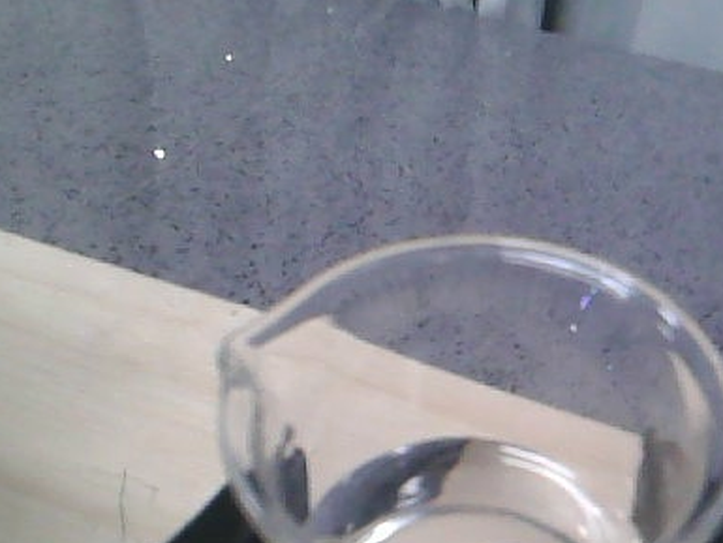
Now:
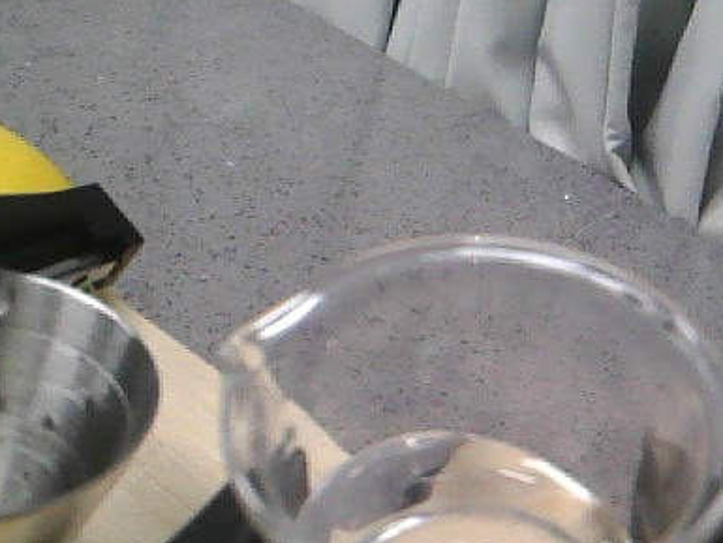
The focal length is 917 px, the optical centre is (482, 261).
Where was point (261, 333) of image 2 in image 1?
moved
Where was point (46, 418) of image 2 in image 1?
out of view
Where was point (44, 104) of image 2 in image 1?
out of view
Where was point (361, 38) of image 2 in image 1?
out of view
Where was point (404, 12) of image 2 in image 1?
out of view
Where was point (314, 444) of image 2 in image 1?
moved
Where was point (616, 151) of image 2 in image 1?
out of view
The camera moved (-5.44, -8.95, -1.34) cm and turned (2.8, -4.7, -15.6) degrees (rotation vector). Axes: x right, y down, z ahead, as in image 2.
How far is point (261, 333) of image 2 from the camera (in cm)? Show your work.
In image 1: it moved, so can't triangulate
Depth ~ 10.8 cm
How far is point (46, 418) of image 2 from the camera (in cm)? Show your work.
In image 1: out of view, so can't triangulate
Depth ~ 13.6 cm
